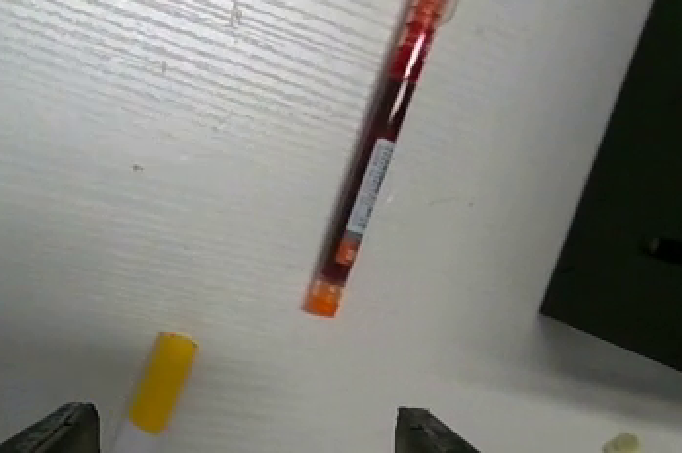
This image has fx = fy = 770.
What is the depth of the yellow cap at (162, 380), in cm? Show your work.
Physical size ≈ 3.3 cm
Opposite edges: (143, 431), (180, 336)
Apparent size = sqrt((180 - 143)^2 + (431 - 336)^2) = 102 px
Distance = focal length * physical size / apparent size = 770 * 3.3 / 102 = 24.9 cm
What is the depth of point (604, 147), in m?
0.26
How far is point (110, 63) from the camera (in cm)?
21.6
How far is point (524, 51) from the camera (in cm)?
25.0
